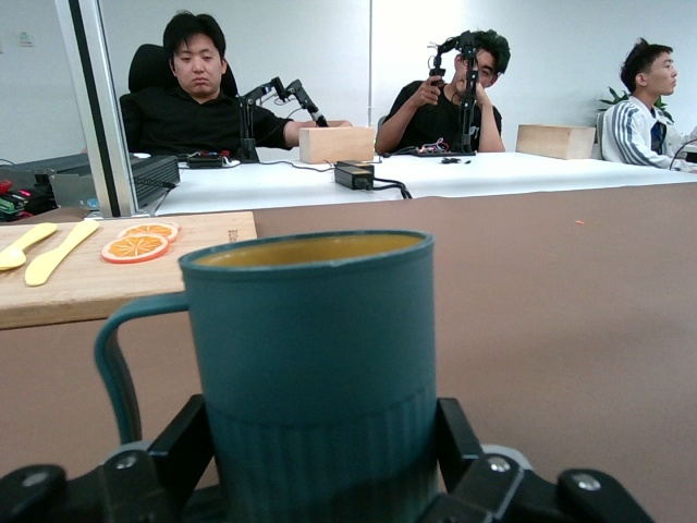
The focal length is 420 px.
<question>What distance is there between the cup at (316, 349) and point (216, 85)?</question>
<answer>166.5 cm</answer>
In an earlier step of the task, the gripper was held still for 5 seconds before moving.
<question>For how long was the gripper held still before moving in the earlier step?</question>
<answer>The gripper was held still for 5 seconds.</answer>
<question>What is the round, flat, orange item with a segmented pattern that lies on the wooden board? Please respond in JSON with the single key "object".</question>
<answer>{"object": "orange slice"}</answer>
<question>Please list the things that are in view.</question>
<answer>In view are a mug, a wooden board, yellow utensils, orange slices, wooden blocks, black robotic arms, cables, a white table and three people.</answer>
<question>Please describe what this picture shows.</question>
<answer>The picture shows a teal mug close to a black gripper on a brown surface, with a wooden board holding yellow utensils and orange slices to the left and three people seated at a white table in the background.</answer>
